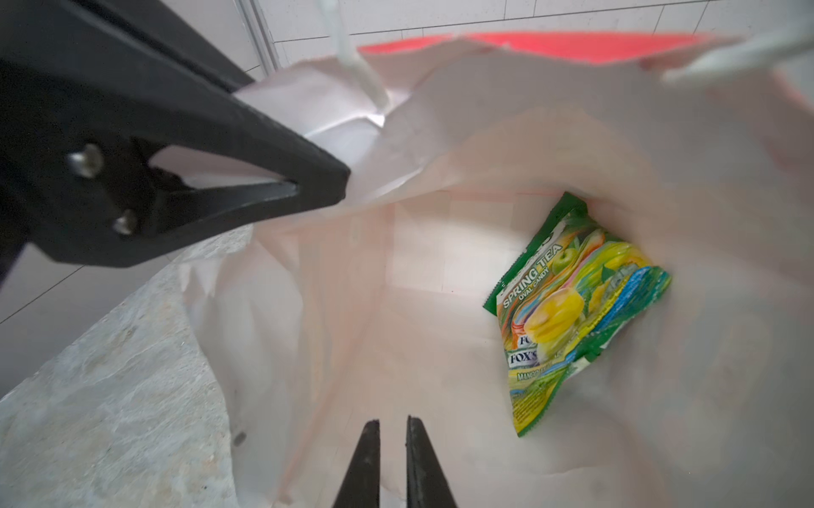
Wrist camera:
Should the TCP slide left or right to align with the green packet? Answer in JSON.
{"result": "right"}
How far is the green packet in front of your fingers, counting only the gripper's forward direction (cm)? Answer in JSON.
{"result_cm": 12.1}
